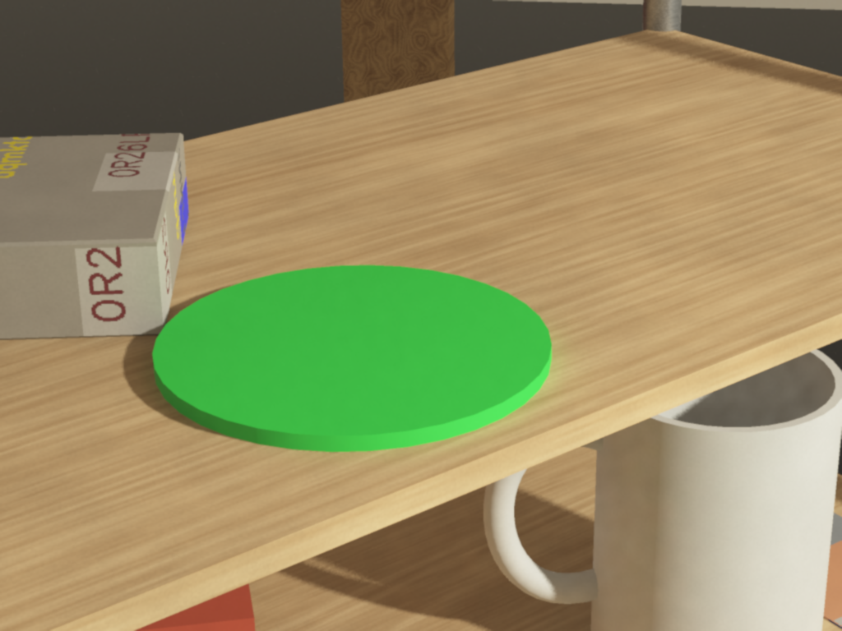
Looking at the coaster at pixel [352, 358] and the mug at pixel [705, 511], the camera sits closer to the coaster.
The distance between the lens and the spot at [337, 469] is 38 centimetres.
Comparing how far the spot at [335, 303] and the spot at [271, 584] are from the camera, the nearer is the spot at [335, 303].
